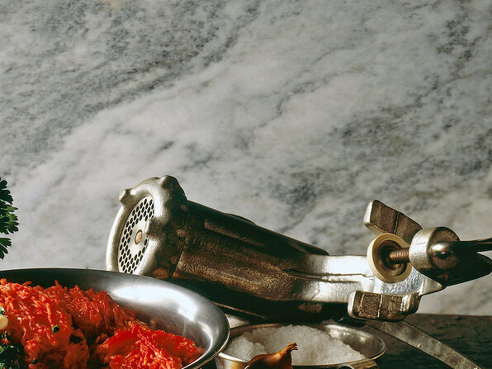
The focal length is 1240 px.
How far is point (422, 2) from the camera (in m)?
1.200
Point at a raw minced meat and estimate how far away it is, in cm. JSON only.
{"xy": [32, 341], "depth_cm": 76.6}
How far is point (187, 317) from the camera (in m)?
0.819
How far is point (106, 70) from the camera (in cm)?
126.0
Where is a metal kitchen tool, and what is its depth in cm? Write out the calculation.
Location: (286, 262)
Opposite edges: (110, 238), (488, 273)
Apparent size = sqrt((488 - 110)^2 + (273 - 238)^2) = 380 px
Physical size: about 28.8 cm
Distance = focal length * physical size / apparent size = 1240 * 28.8 / 380 = 94.0 cm
